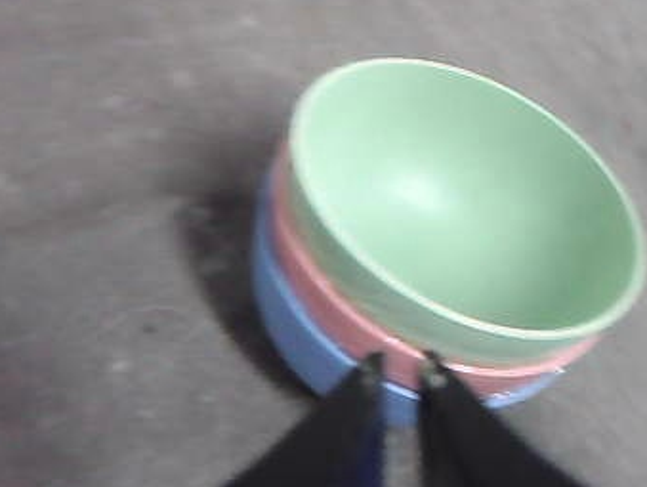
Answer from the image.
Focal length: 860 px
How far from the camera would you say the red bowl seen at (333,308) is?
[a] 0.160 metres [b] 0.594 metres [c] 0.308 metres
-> c
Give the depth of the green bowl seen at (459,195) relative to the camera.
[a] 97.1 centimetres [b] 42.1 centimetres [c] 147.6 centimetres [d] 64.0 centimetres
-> b
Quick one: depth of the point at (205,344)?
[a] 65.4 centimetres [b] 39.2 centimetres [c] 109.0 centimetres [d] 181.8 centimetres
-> b
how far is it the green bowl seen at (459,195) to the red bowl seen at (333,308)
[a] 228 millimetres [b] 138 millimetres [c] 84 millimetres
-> b
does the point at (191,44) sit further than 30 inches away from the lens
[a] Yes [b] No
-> b
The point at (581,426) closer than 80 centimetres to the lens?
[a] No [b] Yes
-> b
